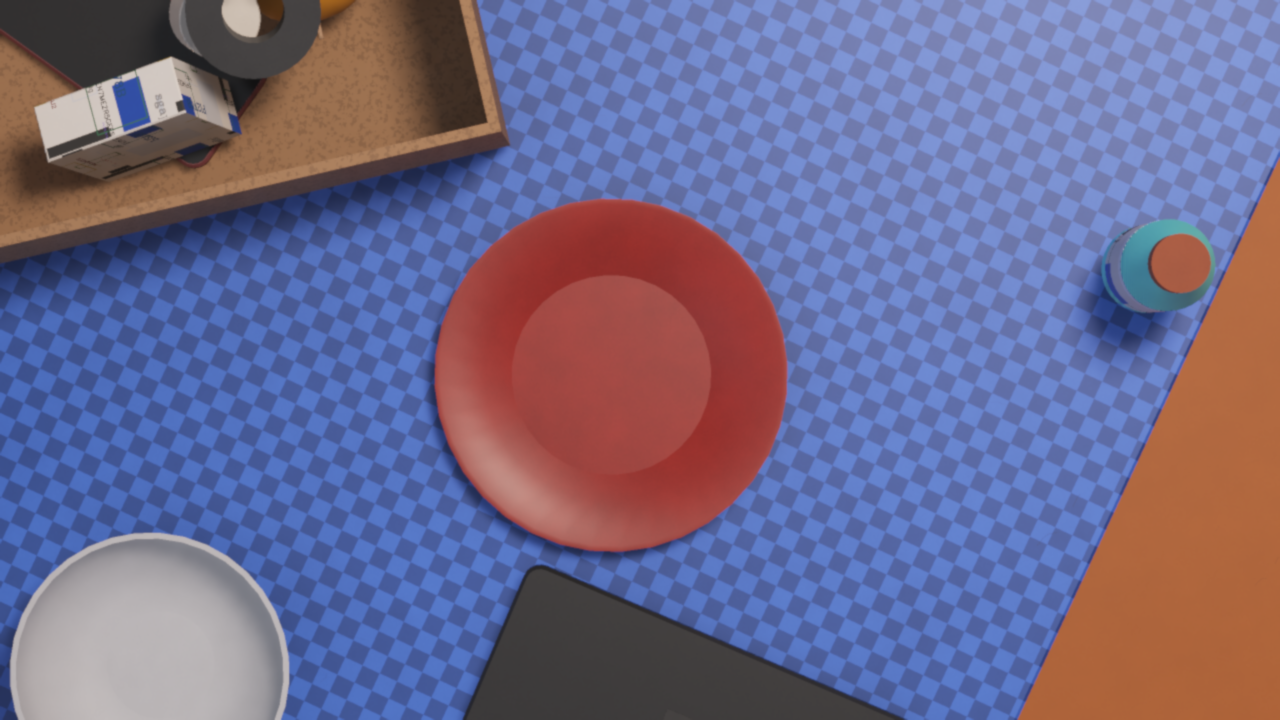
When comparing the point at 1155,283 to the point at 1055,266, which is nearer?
the point at 1155,283

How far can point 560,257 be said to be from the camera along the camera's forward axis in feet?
5.95

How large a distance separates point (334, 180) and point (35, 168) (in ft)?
0.56

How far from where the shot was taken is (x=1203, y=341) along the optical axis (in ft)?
8.41

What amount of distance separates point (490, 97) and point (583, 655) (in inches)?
12.38

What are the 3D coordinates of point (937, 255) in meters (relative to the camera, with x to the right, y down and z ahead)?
(0.161, -0.057, 1.824)

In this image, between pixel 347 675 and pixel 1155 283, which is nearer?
pixel 1155 283

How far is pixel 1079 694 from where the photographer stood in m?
2.56

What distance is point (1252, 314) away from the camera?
2562 millimetres

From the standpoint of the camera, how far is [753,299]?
5.936ft

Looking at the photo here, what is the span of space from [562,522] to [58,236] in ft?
1.01

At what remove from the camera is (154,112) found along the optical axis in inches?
68.07

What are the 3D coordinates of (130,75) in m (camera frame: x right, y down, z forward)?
(-0.262, -0.146, 1.734)

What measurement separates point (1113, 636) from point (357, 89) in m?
0.97

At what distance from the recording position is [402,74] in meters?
1.82

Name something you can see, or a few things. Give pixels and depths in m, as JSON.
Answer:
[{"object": "bottle", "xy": [1158, 266], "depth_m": 1.702}, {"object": "box", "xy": [137, 120], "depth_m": 1.731}]

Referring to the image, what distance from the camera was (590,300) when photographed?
182.0 centimetres
